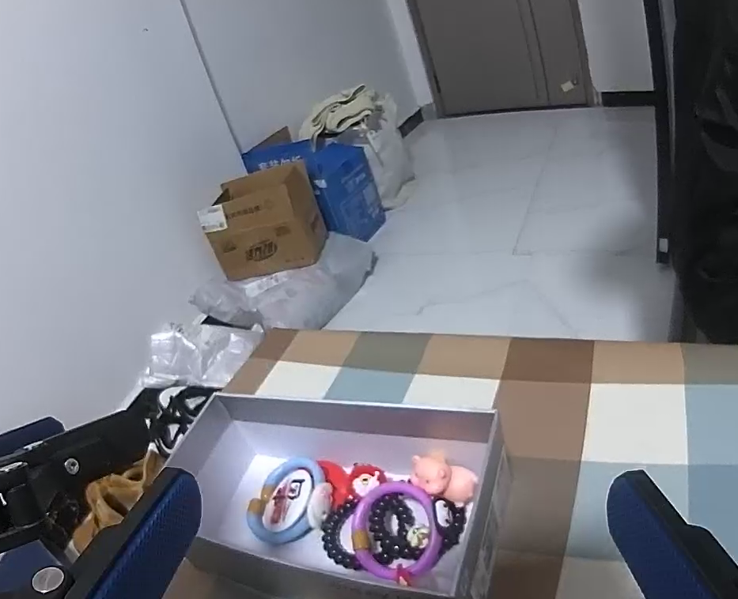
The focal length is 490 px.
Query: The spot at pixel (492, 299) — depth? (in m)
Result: 1.098
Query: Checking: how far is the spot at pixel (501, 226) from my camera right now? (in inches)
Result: 53.4
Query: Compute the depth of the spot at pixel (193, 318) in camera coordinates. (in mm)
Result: 1243
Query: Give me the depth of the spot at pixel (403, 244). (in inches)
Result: 56.0
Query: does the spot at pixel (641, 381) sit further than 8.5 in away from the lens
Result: yes
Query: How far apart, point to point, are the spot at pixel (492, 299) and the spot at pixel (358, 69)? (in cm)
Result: 136.2
